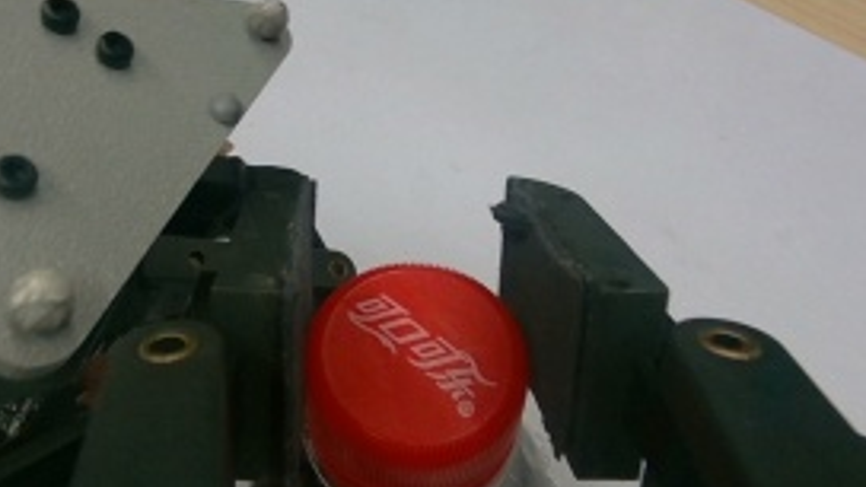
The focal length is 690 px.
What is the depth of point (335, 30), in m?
0.434
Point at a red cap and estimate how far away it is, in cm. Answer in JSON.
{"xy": [418, 358], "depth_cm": 9.3}
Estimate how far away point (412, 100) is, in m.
0.389
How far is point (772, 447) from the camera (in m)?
0.068
